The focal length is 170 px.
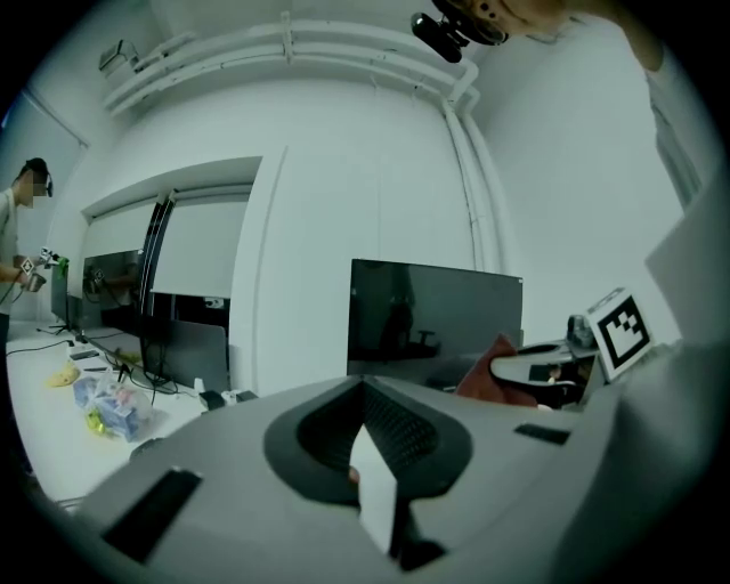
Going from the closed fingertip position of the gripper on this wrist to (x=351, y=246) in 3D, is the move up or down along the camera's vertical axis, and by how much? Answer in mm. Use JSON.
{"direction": "up", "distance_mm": 237}

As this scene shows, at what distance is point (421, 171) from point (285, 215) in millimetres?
733

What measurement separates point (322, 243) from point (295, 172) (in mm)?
382

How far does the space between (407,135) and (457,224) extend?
644 mm

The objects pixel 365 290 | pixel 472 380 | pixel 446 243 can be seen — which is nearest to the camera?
pixel 472 380

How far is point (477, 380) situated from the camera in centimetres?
19.1

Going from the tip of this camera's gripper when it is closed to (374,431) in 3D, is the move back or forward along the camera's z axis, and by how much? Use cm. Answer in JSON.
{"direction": "back", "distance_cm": 1.9}

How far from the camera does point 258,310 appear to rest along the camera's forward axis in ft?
1.921

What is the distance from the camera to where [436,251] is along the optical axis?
0.752m

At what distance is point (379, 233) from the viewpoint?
70.7 cm

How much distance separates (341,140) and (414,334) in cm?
98.4

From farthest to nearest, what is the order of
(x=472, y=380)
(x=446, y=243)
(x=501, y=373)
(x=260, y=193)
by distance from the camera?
(x=446, y=243), (x=260, y=193), (x=472, y=380), (x=501, y=373)

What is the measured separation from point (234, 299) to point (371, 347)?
522 mm

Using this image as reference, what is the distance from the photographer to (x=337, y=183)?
69.6cm

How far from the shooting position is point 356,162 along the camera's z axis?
2.383ft

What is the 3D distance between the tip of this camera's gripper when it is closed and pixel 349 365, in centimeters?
33.7

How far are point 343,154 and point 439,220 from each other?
580mm

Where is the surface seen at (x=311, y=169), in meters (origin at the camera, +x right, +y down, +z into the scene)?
(-0.236, -0.570, 0.681)

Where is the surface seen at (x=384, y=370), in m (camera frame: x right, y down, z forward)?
(0.057, 0.203, 0.426)

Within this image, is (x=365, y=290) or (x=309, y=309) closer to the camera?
(x=365, y=290)

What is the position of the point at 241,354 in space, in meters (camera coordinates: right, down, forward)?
(-0.444, 0.225, 0.533)

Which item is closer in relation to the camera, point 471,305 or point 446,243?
point 471,305

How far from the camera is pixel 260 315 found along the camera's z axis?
23.07 inches

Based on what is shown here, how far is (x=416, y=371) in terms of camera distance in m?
0.437

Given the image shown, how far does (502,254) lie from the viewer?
2.582ft

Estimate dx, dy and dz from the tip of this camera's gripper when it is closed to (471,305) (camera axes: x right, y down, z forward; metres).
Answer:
(0.313, -0.016, 0.352)

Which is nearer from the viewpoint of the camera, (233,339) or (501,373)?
(501,373)
